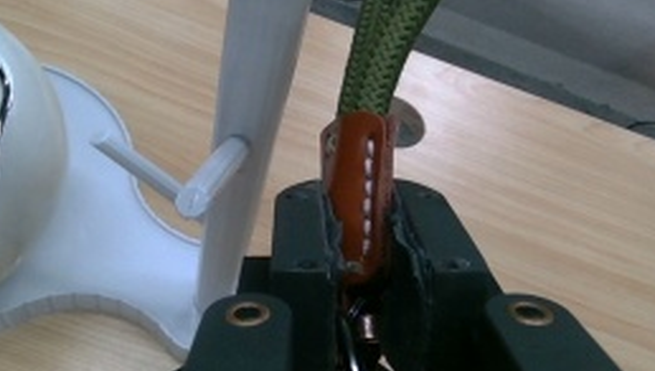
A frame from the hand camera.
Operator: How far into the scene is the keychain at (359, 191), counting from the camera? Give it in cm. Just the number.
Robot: 9.7
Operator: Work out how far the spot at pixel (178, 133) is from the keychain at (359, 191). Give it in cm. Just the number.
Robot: 25.6
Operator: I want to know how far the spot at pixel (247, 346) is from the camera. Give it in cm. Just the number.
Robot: 6.5
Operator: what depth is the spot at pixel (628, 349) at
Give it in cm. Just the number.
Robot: 31.6
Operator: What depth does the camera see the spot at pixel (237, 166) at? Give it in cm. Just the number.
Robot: 14.2
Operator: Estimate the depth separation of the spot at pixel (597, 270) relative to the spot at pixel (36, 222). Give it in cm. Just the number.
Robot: 13.5
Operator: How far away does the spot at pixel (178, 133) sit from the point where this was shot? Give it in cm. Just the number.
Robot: 33.2
